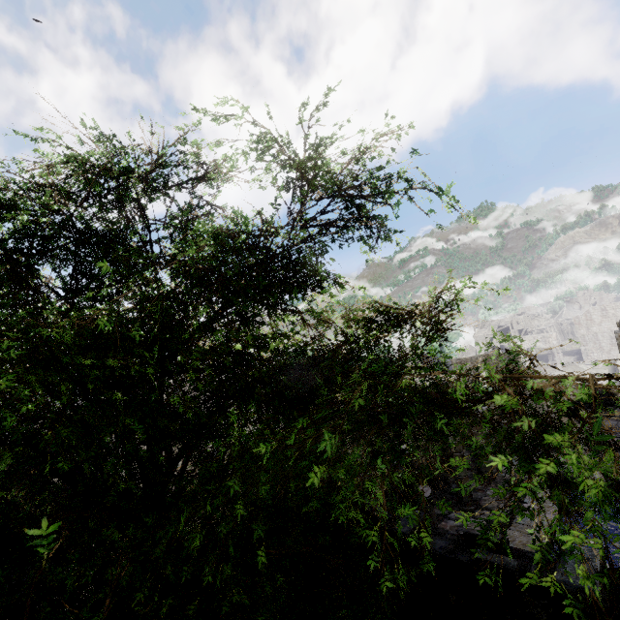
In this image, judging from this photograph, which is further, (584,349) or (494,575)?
(584,349)

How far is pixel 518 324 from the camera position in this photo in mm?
75250

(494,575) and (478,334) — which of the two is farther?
(478,334)

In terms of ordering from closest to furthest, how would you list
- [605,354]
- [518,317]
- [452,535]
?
[452,535] < [605,354] < [518,317]

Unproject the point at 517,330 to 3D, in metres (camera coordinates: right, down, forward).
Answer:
(49.77, 4.99, 74.25)

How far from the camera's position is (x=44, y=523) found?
4.93ft

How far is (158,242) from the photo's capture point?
5.32 m

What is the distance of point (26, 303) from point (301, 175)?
4.30 meters

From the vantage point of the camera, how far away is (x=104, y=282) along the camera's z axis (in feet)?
14.2

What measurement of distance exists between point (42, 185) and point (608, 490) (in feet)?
18.2

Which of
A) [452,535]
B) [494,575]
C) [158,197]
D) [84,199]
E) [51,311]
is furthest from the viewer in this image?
[452,535]

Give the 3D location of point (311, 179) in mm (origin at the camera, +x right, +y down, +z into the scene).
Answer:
(14, -1285, 3057)

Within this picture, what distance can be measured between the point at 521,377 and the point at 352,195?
2425mm

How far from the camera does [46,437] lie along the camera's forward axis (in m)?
2.58

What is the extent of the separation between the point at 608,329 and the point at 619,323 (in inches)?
1911

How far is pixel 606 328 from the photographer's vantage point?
54125 millimetres

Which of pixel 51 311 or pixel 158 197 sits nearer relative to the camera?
pixel 51 311

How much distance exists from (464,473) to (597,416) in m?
15.5

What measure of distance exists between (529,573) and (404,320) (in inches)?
194

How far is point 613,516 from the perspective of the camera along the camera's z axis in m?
2.33

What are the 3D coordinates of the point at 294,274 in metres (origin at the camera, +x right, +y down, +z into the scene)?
(-0.20, -0.45, 3.92)

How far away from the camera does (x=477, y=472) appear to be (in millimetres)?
17578

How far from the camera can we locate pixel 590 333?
5575 cm
